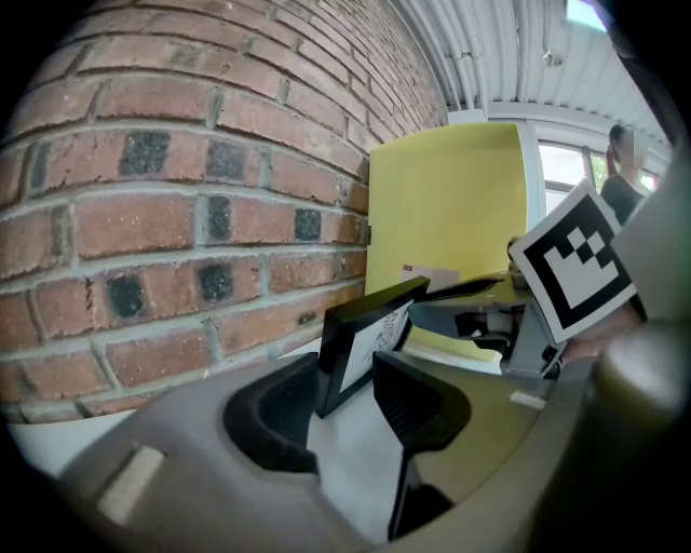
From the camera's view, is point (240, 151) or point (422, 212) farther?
point (422, 212)

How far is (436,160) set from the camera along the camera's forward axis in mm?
182

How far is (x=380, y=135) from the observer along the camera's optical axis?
0.29 metres

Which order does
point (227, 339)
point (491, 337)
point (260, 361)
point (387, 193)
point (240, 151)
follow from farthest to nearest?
point (387, 193), point (260, 361), point (227, 339), point (240, 151), point (491, 337)

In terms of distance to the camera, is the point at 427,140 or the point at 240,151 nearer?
the point at 240,151

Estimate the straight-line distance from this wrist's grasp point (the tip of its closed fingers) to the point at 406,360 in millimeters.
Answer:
41

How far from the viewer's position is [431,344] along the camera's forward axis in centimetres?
22.7

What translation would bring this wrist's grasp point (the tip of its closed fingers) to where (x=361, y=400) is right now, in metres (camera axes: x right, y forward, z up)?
(0.008, 0.029, -0.070)

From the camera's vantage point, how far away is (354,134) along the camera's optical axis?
0.23 m

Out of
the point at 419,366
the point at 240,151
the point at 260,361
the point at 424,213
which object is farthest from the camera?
the point at 424,213

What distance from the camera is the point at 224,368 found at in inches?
5.52

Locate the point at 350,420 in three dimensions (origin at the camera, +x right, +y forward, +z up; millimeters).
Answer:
(4, 117, -128)

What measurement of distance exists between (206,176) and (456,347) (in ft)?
1.18

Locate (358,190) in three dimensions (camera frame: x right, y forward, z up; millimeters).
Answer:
(23, 262, 147)

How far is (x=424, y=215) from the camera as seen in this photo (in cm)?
21.0

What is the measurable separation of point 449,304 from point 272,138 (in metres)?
0.24

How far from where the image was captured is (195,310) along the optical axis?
117 millimetres

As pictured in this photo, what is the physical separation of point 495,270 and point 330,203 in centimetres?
23.5

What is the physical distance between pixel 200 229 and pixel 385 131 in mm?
415

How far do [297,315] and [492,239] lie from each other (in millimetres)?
269

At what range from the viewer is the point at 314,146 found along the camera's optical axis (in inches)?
7.12

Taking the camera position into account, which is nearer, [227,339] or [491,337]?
[491,337]

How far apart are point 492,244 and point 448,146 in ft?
0.47

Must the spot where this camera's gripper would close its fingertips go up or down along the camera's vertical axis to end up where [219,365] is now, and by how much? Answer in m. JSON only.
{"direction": "down", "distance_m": 0.043}

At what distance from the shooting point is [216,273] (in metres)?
0.13

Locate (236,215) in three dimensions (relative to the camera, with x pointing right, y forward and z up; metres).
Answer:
(-0.104, 0.134, 0.058)

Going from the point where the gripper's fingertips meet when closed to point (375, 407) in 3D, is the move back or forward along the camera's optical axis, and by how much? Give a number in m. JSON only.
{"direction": "forward", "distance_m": 0.020}
